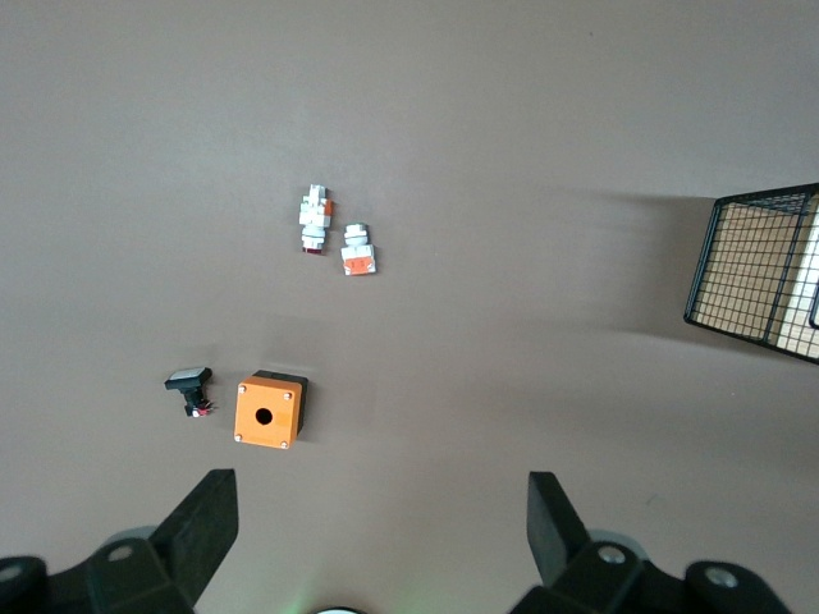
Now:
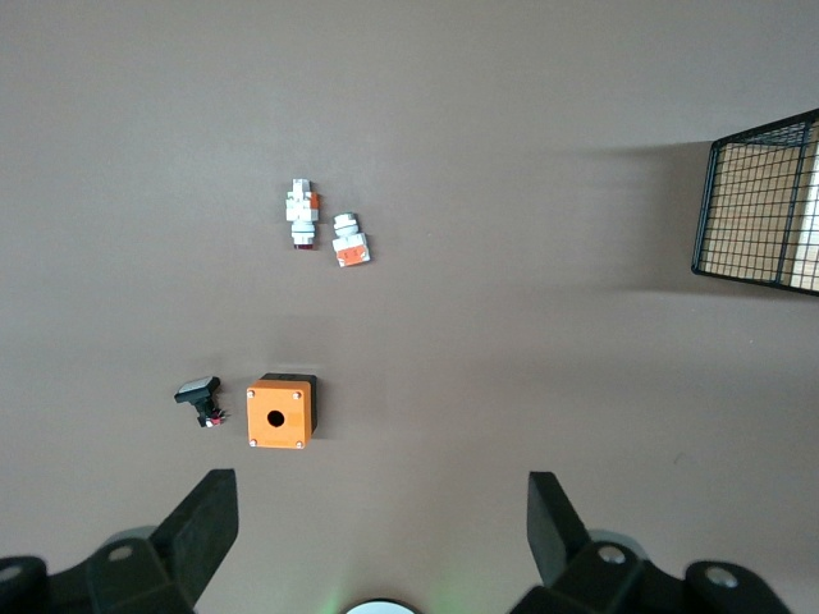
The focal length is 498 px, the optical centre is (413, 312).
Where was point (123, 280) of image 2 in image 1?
[129, 262]
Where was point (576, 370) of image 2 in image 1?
[562, 402]
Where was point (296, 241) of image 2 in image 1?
[305, 244]
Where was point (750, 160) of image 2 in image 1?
[750, 221]
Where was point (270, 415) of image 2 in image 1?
[259, 412]
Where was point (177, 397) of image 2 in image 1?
[167, 383]
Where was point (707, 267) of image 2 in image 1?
[698, 318]
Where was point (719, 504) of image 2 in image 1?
[686, 549]
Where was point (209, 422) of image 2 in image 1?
[195, 412]
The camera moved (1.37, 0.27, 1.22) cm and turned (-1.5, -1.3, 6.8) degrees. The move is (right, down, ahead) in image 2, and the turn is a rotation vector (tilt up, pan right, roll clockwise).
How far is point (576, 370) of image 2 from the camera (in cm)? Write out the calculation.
Match in image 1: (562, 402)
Lens distortion: small
Corrected for the turn = (562, 402) rotated by (1.5, 1.3, -6.8) degrees = (583, 370)
Disparity in x = 583 - 576 = 7 px, too small to triangulate
Estimated depth ~ 64.0 cm
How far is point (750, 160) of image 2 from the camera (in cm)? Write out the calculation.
Match in image 1: (750, 221)
Lens distortion: small
Corrected for the turn = (750, 221) rotated by (1.5, 1.3, -6.8) degrees = (755, 165)
Disparity in x = 755 - 750 = 5 px, too small to triangulate
Estimated depth ~ 55.9 cm
